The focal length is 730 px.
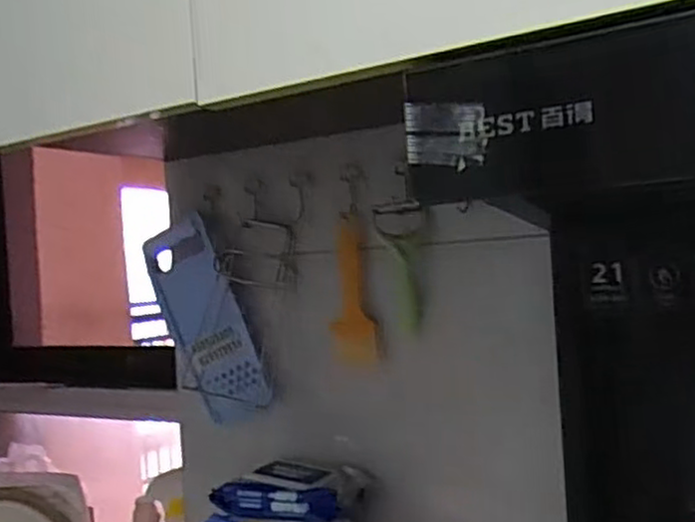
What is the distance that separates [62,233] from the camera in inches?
66.56

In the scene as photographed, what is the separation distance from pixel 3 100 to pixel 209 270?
887 millimetres

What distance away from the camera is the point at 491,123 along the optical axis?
384 mm

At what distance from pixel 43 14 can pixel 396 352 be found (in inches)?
46.18

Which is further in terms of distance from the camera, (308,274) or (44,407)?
(44,407)

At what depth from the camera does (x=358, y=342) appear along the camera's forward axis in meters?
0.827

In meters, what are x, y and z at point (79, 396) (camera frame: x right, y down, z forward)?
(-0.635, 0.322, 1.733)

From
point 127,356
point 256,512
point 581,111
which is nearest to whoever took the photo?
point 581,111

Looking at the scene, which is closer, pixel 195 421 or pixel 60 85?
pixel 195 421

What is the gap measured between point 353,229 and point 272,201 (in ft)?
0.417

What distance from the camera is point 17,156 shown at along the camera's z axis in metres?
1.547

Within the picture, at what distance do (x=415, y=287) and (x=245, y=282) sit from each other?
0.214 m

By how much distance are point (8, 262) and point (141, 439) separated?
0.479 metres

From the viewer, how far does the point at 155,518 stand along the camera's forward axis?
1.109 metres

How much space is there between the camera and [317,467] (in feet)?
2.718

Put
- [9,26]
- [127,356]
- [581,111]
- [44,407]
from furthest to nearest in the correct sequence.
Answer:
1. [127,356]
2. [44,407]
3. [9,26]
4. [581,111]

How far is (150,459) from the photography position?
1.408m

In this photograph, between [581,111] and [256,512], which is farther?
[256,512]

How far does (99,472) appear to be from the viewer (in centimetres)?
136.1

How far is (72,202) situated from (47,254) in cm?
14.7

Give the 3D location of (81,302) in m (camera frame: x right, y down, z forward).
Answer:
(-0.632, 0.098, 1.738)

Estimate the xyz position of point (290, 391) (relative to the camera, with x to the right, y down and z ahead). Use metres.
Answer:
(-0.069, 0.158, 0.888)

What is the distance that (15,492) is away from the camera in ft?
3.376
